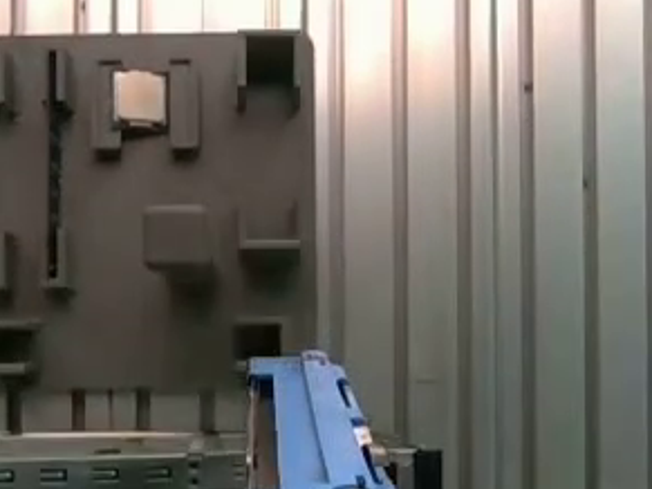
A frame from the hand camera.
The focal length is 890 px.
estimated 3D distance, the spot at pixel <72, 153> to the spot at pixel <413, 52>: 22.0 centimeters
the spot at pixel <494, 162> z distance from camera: 57.5 centimeters
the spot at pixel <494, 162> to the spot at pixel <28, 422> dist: 33.0 centimeters
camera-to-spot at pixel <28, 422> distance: 52.5 centimeters
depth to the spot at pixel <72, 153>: 54.6 centimeters
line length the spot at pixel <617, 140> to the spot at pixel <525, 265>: 9.9 centimeters
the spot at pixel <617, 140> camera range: 58.4 centimeters
